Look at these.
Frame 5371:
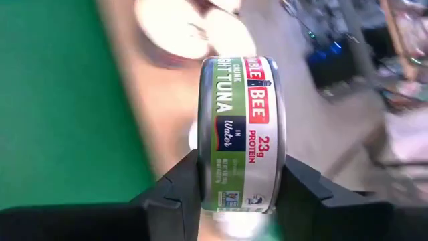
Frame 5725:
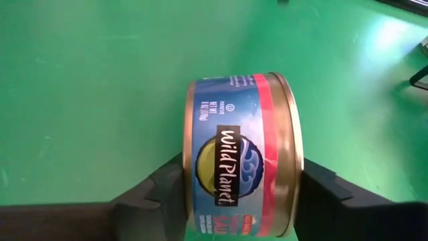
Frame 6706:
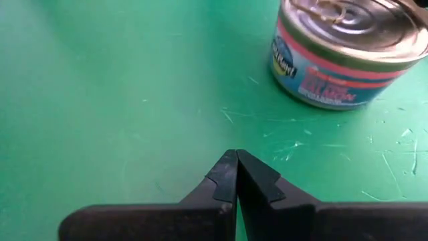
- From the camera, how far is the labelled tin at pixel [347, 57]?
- about 4.2 inches
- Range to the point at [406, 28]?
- about 4.6 inches
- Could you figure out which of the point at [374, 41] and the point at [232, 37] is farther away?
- the point at [232, 37]
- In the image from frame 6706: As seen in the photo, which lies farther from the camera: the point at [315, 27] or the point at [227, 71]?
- the point at [227, 71]
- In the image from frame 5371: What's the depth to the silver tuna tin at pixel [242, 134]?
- about 3.3 inches
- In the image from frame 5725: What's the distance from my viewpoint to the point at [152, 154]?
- about 6.0 inches
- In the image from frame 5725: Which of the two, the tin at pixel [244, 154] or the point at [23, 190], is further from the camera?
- the point at [23, 190]
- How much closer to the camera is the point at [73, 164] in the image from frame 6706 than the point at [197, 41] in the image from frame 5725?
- 4.2 inches
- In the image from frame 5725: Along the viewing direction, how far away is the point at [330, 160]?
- about 7.3 inches
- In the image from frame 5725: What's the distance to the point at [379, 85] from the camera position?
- about 10.3 inches
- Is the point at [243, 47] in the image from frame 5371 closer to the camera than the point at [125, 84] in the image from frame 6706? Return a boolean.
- false
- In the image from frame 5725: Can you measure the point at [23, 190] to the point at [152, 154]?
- about 2.9 inches
